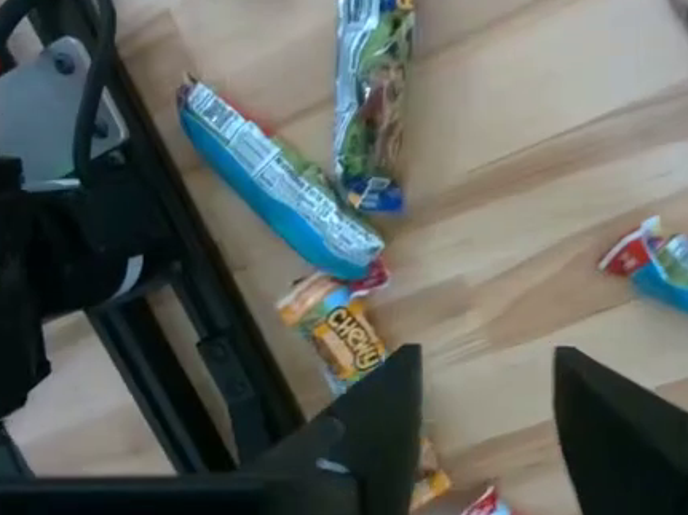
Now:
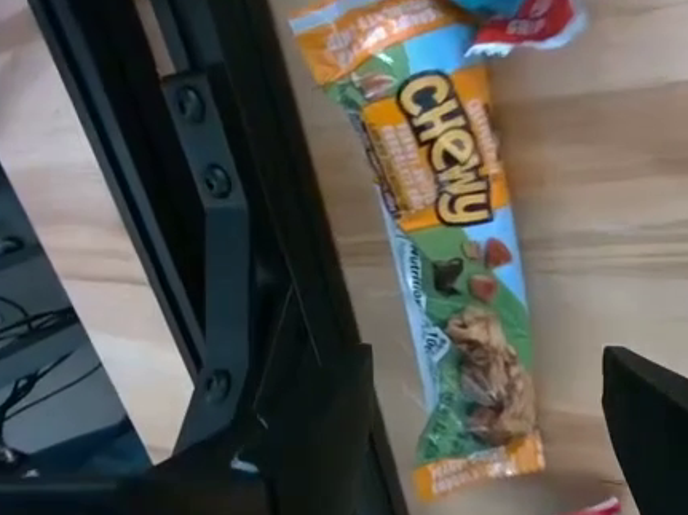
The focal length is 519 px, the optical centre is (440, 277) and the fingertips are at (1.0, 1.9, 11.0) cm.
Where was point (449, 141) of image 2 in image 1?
[353, 333]
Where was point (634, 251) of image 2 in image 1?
[447, 355]
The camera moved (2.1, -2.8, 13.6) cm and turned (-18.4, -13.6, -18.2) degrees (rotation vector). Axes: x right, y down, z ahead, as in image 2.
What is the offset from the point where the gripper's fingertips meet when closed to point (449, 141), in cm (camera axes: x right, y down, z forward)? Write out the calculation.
Match in image 1: (353, 333)
Lens distortion: small
With the camera's turn undone = (353, 333) rotated by (18.4, 13.6, 18.2) degrees = (489, 156)
Shift in x = 489 - 449 = 40 px
Pixels from centre = 489 - 440 = 49 px
Depth = (focal length × move right - pixels from centre × move ahead) / shift = (519 × 2.1 - 49 × 13.6) / 40 = (1089.9 - 666.4) / 40 = 423.5 / 40 = 10.6 cm
Right of the camera = (x - centre x) × depth / focal length = (449 - 440) × 10.6 / 519 = 0.2 cm
Down from the camera = (y - centre y) × depth / focal length = (141 - 277) × 10.6 / 519 = -2.8 cm
From the fingertips = (right, down, depth) - fingertips = (0.2, -2.8, 10.6) - (1.0, 1.9, 11.0) = (-0.8, -4.7, -0.4) cm
If I closed now, would that point be between the fingertips? no
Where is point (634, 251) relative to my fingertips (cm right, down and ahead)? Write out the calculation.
Match in image 1: (447, 355)
Lens distortion: small
With the camera's turn undone = (447, 355) rotated by (18.4, 13.6, 18.2) degrees = (573, 207)
Shift in x = 573 - 634 = -61 px
Pixels from centre = 573 - 440 = 133 px
Depth = (focal length × move right - pixels from centre × move ahead) / shift = (519 × 2.1 - 133 × 13.6) / (-61) = (1089.9 - 1808.8) / (-61) = -718.9 / (-61) = 11.8 cm
Right of the camera = (x - centre x) × depth / focal length = (634 - 440) × 11.8 / 519 = 4.4 cm
Down from the camera = (y - centre y) × depth / focal length = (251 - 277) × 11.8 / 519 = -0.6 cm
From the fingertips = (right, down, depth) - fingertips = (4.4, -0.6, 11.8) - (1.0, 1.9, 11.0) = (3.4, -2.5, 0.8) cm
If I closed now, would that point be between the fingertips? no
